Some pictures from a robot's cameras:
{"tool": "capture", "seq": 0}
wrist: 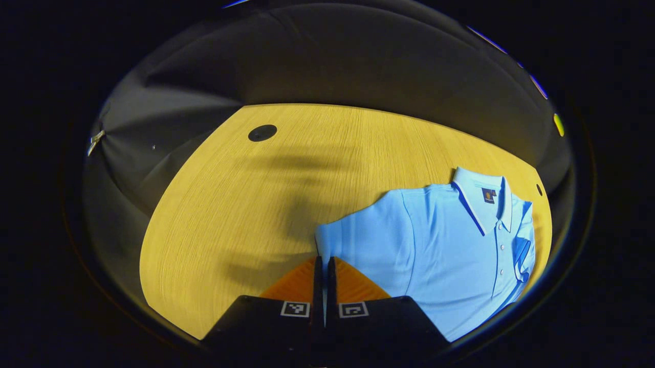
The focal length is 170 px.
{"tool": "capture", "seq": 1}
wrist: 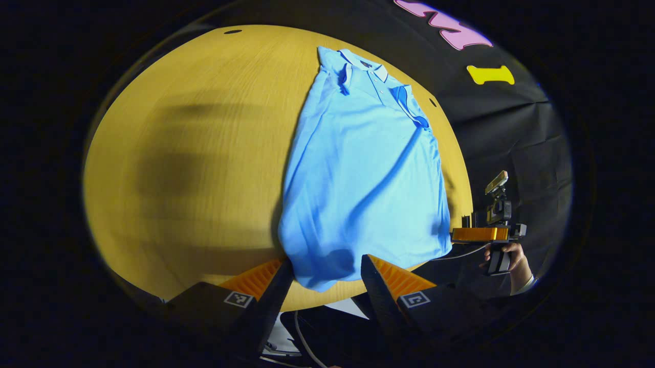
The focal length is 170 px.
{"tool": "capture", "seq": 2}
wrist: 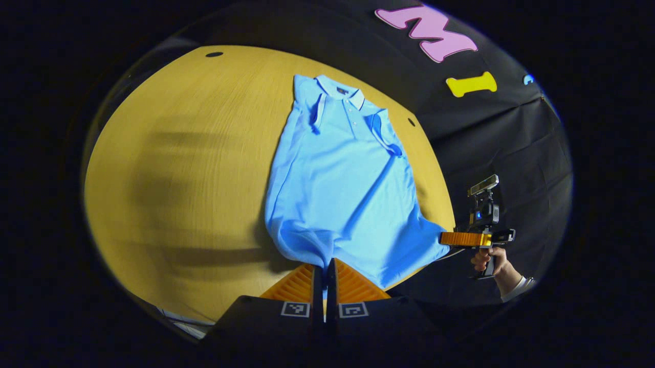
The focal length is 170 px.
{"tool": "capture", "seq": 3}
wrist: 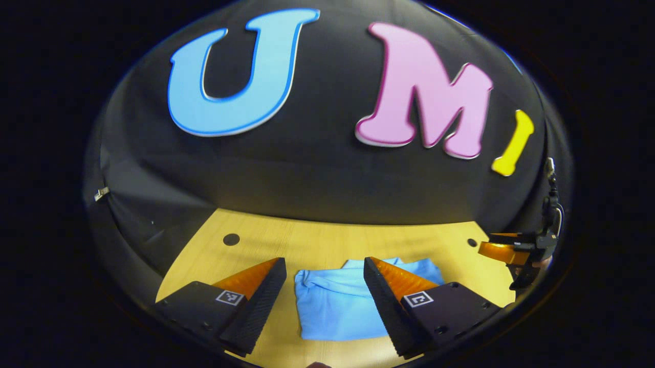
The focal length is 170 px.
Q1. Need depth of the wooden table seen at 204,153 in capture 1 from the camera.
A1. roughly 123 millimeters

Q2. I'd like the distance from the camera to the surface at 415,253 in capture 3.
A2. roughly 400 millimeters

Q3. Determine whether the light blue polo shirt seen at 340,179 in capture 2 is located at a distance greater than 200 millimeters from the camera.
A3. yes

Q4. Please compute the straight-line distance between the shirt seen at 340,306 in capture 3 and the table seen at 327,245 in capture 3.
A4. roughly 202 millimeters

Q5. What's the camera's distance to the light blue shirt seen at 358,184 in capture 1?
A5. roughly 196 millimeters

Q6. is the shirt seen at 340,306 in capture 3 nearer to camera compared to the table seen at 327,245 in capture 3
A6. yes

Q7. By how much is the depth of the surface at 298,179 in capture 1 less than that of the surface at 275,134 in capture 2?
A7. 71 millimeters

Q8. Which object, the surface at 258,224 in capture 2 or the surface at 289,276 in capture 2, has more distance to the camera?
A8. the surface at 258,224 in capture 2

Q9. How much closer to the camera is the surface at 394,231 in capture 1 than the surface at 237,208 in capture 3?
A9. 212 millimeters

